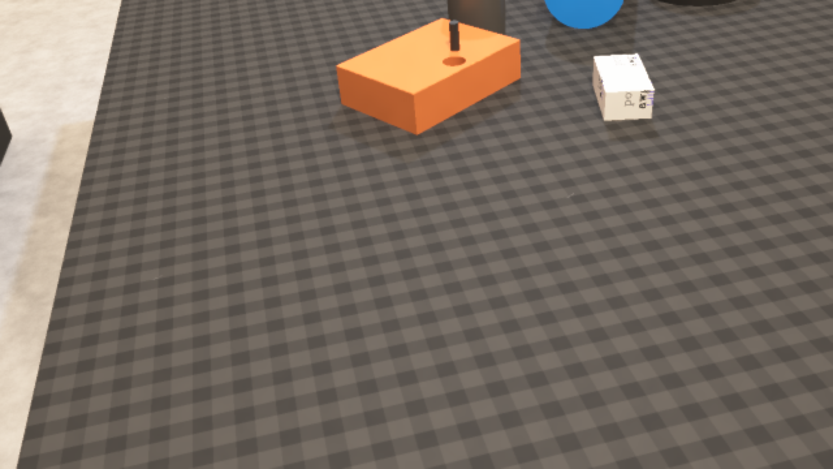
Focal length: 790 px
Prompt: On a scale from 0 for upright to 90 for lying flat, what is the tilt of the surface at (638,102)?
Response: approx. 0°

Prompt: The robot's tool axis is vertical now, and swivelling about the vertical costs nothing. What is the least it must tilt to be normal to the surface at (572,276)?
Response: approx. 0°

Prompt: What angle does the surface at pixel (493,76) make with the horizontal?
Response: approx. 90°

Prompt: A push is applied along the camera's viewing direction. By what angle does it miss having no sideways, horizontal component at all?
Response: approx. 55°

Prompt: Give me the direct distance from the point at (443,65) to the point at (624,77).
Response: approx. 5 inches

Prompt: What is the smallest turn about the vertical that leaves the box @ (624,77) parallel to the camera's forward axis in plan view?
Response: approx. 6°

